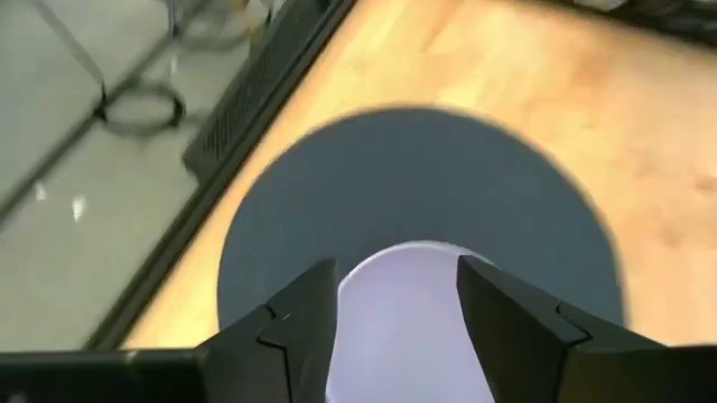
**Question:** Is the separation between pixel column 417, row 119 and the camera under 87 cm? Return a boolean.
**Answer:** True

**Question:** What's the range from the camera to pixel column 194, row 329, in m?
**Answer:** 0.307 m

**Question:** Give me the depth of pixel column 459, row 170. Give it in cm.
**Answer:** 37.2 cm

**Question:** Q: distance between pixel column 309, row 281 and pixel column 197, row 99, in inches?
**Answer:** 63.1 in

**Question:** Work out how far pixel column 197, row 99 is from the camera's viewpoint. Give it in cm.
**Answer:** 147.5 cm

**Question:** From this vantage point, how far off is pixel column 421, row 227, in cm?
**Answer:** 34.5 cm

